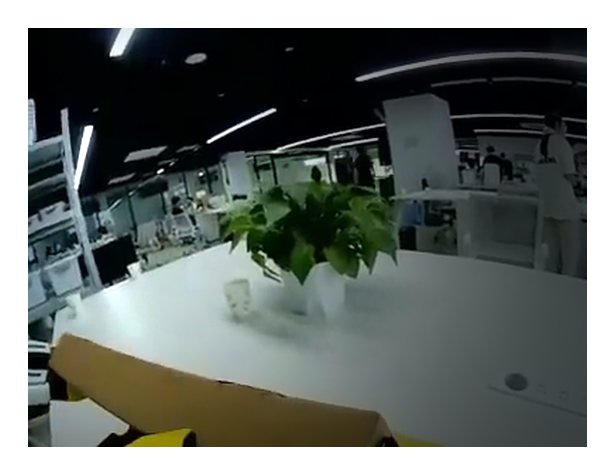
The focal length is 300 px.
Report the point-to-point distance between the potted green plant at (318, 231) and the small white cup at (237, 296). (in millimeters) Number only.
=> 264
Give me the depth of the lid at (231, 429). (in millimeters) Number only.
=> 90
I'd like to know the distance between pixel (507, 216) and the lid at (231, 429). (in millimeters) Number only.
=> 1808
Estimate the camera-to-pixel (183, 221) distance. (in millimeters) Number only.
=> 5302
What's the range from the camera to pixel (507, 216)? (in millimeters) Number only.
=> 1446
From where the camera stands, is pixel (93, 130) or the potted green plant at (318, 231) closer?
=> potted green plant at (318, 231)
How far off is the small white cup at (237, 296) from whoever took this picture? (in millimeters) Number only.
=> 696
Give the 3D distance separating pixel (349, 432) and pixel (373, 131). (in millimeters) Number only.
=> 6351
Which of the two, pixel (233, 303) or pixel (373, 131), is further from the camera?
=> pixel (373, 131)
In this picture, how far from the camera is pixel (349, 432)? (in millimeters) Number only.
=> 80
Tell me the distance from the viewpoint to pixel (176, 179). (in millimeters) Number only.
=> 5825
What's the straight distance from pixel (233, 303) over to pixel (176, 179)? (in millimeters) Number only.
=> 5904
